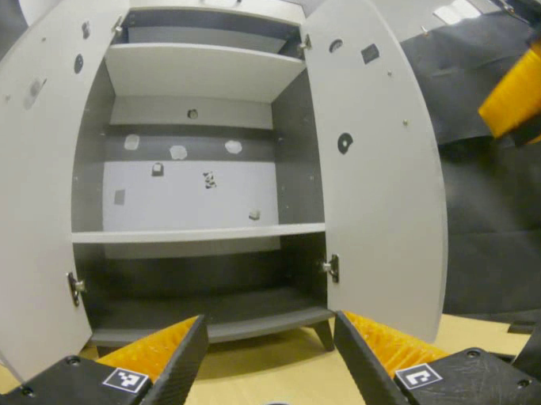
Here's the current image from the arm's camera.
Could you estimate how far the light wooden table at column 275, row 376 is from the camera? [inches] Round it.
15
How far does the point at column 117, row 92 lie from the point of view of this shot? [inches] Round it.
22
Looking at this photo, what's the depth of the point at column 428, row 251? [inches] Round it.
10
